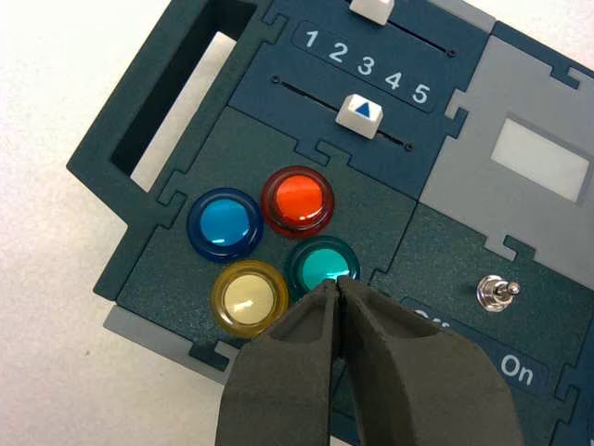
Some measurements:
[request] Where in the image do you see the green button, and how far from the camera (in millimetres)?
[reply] (321, 267), 167 millimeters
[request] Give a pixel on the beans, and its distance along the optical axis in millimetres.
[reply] I can't find the beans in this picture.
